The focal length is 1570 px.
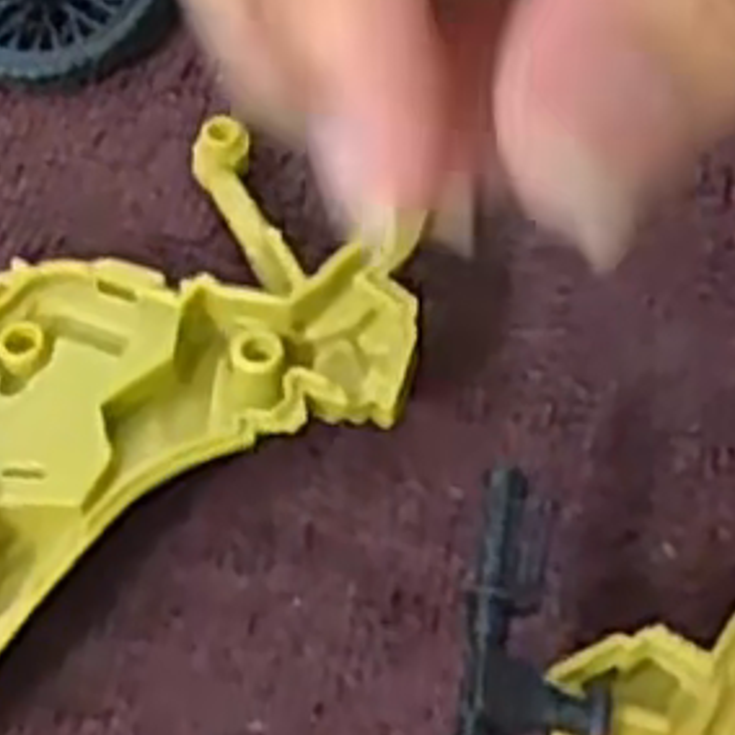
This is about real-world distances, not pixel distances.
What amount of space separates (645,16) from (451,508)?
8.7 cm

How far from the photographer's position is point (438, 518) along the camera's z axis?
197 millimetres

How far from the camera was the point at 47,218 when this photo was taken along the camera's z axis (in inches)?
8.68

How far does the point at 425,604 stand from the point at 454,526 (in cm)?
1.1

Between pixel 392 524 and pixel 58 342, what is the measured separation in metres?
0.048

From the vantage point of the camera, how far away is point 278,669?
186 mm

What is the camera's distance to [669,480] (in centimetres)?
19.9

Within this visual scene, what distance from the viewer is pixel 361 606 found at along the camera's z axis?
0.622 ft

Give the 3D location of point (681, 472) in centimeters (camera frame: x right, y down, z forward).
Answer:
(3.8, 1.3, 20.0)

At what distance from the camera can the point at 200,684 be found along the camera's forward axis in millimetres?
184

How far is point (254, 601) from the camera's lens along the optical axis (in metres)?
0.190

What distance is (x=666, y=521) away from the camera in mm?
196

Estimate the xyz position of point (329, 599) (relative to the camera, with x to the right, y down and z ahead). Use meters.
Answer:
(-0.005, 0.027, 0.191)

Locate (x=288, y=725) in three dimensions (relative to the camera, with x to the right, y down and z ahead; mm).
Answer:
(-9, 40, 182)

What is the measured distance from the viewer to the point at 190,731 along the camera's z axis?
0.594 ft
